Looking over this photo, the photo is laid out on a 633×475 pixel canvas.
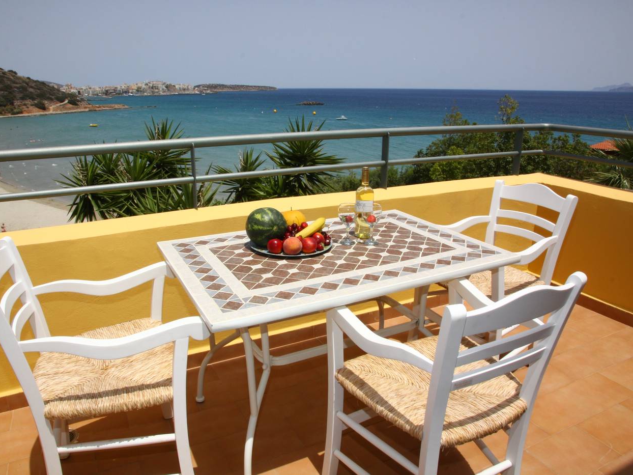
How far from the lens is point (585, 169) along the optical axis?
700 inches

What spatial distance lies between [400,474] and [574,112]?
7600cm

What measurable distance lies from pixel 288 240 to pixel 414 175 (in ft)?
85.0

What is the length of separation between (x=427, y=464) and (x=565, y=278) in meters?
2.72

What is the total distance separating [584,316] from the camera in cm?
321

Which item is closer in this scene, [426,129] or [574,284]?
[574,284]

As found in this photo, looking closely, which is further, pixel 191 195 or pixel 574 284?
pixel 191 195

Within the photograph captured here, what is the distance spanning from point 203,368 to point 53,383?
812 millimetres

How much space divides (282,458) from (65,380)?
93cm

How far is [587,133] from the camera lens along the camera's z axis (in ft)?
11.0

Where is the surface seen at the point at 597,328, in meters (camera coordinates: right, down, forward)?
(1.84, 0.59, 3.06)

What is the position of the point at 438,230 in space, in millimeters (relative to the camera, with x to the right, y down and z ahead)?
(563, -33, 2140)

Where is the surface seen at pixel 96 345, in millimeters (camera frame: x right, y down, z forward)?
(-647, 319, 1338)

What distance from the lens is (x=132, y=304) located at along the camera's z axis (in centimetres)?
239

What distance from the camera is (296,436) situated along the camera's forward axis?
6.83 feet

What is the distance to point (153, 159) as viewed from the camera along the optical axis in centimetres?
542

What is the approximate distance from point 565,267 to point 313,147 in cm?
330

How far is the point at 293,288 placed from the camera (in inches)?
59.8

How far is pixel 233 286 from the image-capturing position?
1.53 meters

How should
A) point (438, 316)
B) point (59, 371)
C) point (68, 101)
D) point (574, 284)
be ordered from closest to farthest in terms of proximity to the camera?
point (574, 284), point (59, 371), point (438, 316), point (68, 101)

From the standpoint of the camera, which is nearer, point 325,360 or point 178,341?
point 178,341

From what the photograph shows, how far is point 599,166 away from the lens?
15.3 metres

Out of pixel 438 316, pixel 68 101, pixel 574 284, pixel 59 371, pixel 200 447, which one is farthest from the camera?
pixel 68 101
